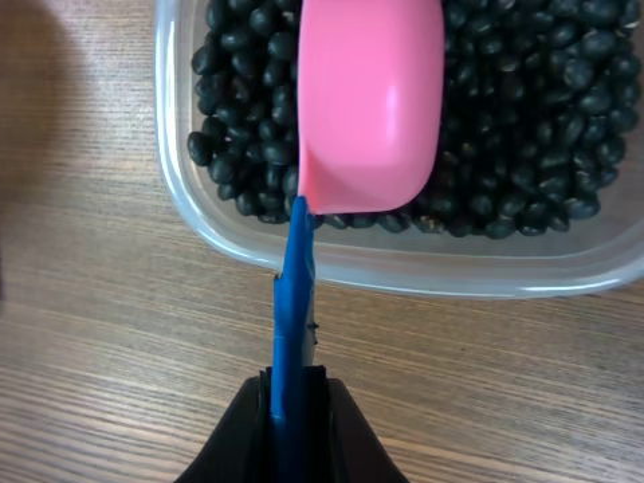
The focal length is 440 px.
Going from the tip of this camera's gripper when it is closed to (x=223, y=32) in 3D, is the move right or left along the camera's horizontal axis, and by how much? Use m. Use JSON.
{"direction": "left", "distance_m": 0.025}

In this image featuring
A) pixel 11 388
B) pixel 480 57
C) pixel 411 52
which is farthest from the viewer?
pixel 11 388

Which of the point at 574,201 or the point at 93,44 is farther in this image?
the point at 93,44

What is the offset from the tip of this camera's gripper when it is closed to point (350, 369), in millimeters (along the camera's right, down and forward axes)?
(20, 29, 123)

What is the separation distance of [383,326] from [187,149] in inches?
4.90

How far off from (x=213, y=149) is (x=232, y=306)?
0.109 metres

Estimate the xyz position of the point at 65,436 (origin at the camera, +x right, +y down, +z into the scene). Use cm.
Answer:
(-16.5, 12.6, 26.8)

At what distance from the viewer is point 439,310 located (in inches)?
8.03

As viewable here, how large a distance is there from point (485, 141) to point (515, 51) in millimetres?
32

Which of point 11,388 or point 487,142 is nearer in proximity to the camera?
point 487,142

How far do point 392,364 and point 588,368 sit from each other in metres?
0.084

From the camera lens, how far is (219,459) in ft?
0.197

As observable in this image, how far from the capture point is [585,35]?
14.1 cm

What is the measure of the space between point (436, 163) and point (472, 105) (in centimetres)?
2.7

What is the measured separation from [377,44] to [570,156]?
7.7 cm

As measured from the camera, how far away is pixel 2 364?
27.0cm

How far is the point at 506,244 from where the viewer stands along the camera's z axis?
0.510 ft

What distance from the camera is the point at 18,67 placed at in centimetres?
23.1

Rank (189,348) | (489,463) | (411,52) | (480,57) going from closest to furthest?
(411,52), (480,57), (489,463), (189,348)

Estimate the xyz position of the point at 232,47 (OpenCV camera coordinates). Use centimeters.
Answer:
(-2.8, -6.0, 13.4)

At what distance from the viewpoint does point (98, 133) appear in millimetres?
227

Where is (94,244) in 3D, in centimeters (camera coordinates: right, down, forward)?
(-12.9, 0.2, 23.9)

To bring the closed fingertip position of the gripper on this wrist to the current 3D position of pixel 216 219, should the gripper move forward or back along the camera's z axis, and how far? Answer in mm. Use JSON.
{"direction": "forward", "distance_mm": 47}

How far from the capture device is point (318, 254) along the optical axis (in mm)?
139

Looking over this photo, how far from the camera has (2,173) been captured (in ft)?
0.804

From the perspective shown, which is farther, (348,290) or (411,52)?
(348,290)

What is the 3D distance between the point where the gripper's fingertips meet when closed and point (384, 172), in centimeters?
6.4
